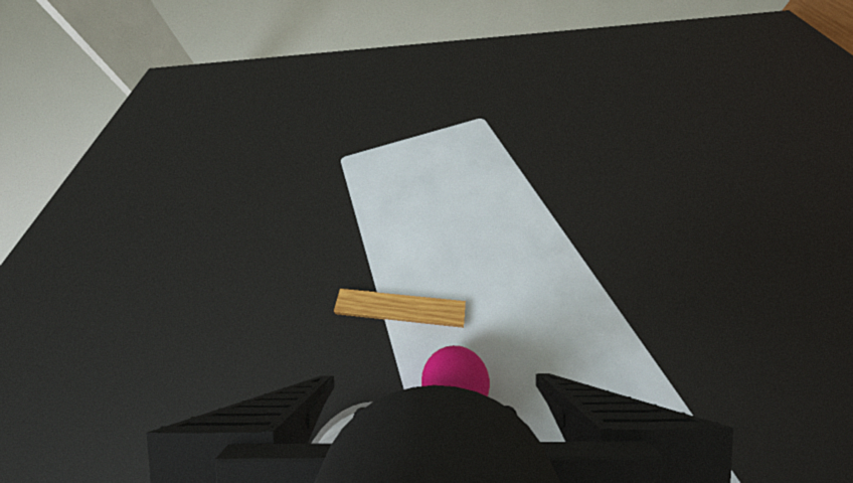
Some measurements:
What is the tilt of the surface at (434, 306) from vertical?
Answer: Approximately 90°.
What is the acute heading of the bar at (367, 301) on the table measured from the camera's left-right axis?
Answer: Approximately 7°.
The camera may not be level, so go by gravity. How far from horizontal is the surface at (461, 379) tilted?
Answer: Approximately 10°.
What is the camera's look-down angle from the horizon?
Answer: Approximately 58°.
